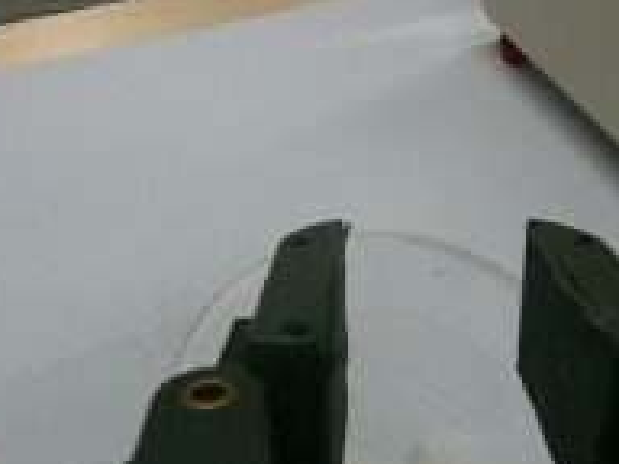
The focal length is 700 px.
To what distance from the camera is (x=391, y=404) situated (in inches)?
8.44

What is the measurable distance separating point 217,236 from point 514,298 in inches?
4.29

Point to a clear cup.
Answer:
(391, 327)

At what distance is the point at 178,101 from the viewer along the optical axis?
313 millimetres

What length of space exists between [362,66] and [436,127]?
0.176 ft

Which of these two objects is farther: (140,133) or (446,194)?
(140,133)

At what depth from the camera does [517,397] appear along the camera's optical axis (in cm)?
21.5

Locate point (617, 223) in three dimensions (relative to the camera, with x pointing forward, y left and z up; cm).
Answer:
(26.4, -12.1, 0.3)

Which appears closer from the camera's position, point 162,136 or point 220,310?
point 220,310

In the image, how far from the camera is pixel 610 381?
0.073 meters

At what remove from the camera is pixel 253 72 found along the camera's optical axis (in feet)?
1.077

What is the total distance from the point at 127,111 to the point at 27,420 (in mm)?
143

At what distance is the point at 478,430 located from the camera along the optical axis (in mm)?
208

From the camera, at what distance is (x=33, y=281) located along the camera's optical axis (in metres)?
0.248

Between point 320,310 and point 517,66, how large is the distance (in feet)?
0.938

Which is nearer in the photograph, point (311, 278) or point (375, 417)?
point (311, 278)

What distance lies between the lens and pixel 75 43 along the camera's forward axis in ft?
1.211

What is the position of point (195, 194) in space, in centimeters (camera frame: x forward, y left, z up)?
(27.5, 4.3, 1.4)
